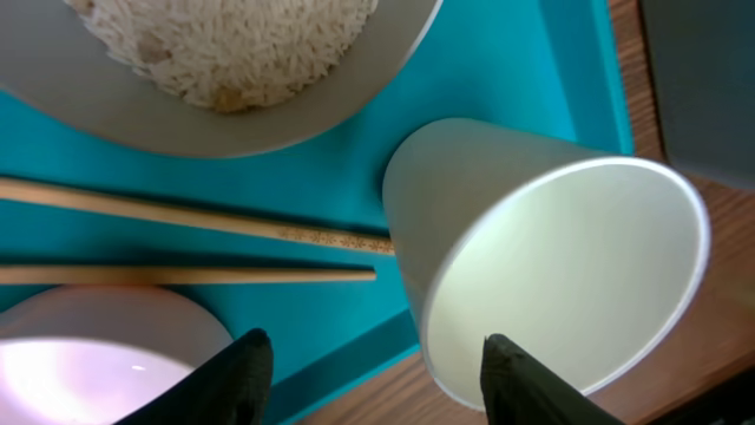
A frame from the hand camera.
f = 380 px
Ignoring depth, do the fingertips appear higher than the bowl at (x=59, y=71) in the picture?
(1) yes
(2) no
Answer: (2)
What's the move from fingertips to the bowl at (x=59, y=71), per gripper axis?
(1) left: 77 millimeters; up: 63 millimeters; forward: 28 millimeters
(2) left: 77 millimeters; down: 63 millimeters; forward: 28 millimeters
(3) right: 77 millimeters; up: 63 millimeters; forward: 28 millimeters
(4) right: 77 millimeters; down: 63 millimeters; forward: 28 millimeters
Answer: (1)
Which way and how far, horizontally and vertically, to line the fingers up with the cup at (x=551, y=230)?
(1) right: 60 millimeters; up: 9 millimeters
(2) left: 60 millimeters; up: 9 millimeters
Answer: (1)
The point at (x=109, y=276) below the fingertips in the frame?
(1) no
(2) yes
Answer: (1)
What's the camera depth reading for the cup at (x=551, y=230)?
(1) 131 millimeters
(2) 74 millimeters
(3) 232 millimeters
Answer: (1)
